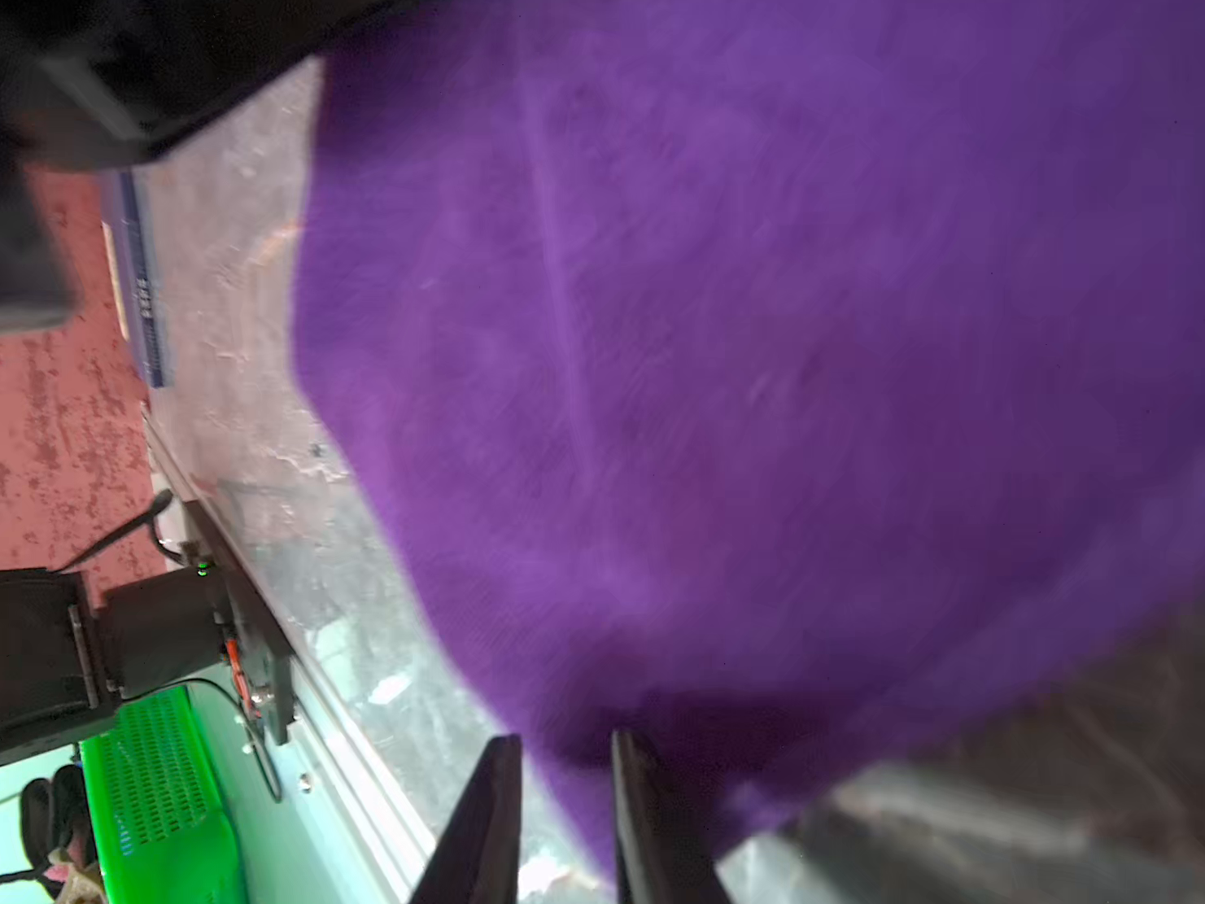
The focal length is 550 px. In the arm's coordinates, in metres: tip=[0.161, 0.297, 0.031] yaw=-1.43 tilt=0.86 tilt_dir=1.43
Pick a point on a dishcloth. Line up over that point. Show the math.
Dishcloth: at (758, 314)
Where the gripper would land: (633, 719)
Error right in the image ≈ 0.022 m
Error up in the image ≈ 0.072 m
Image right, in the arm's axes = (cos(yaw), sin(yaw)) = (cos(-1.43), sin(-1.43)) = (0.140, -0.990)
Image up, in the arm's axes = (-sin(yaw), cos(yaw)) = (0.990, 0.140)
Move = error right × image right + error up × image up = 0.022 × (0.140, -0.990) + 0.072 × (0.990, 0.140) = (0.074, -0.012) m
Goal = tip + move = (0.161, 0.297) + (0.074, -0.012) = (0.235, 0.285) m
Distance to move = √(0.074² + (-0.012)²) = 0.075 m
Lined up before moving (within 0.02 m)? 0.075 ≥ 0.02, so no
